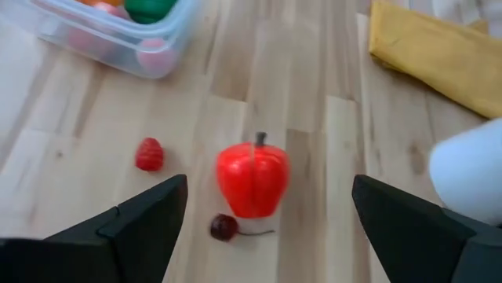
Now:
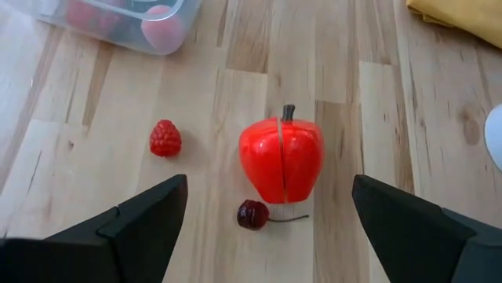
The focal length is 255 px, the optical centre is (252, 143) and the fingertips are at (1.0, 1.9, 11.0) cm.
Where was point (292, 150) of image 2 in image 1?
[262, 172]
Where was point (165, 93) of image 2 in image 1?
[153, 112]
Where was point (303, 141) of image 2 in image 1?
[272, 165]
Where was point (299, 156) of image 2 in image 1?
[267, 178]
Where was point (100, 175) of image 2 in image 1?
[86, 185]
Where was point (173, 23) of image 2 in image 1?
[165, 54]
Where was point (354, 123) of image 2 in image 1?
[319, 149]
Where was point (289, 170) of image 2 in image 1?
[258, 190]
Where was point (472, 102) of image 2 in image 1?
[420, 138]
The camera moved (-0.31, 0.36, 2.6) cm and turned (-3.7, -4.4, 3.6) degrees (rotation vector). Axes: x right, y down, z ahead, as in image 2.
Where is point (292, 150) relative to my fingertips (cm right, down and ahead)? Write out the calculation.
In image 1: (262, 172)
Lens distortion: small
With the camera's turn undone = (262, 172) rotated by (3.7, 4.4, -3.6) degrees = (283, 154)
Disparity in x = 283 - 292 = -9 px, too small to triangulate
Estimated depth ≈ 15.6 cm
Right of the camera = (x - centre x) * depth / focal length = (292 - 252) * 15.6 / 255 = 2.4 cm
Down from the camera = (y - centre y) * depth / focal length = (150 - 143) * 15.6 / 255 = 0.4 cm
Offset = (right, down, depth) - fingertips = (2.4, 0.4, 15.6) - (1.0, 1.9, 11.0) = (1.4, -1.5, 4.6) cm
Between the fingers? no
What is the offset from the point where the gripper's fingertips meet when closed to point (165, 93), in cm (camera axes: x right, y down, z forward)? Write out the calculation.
In image 1: (153, 112)
Lens distortion: small
With the camera's turn undone = (153, 112) rotated by (3.7, 4.4, -3.6) degrees = (172, 102)
Disparity in y = 102 - 93 = 9 px, too small to triangulate
Estimated depth ≈ 20.7 cm
Right of the camera = (x - centre x) * depth / focal length = (165 - 252) * 20.7 / 255 = -7.1 cm
Down from the camera = (y - centre y) * depth / focal length = (93 - 143) * 20.7 / 255 = -4.1 cm
Offset = (right, down, depth) - fingertips = (-7.1, -4.1, 20.7) - (1.0, 1.9, 11.0) = (-8.1, -6.0, 9.7) cm
Between the fingers? no
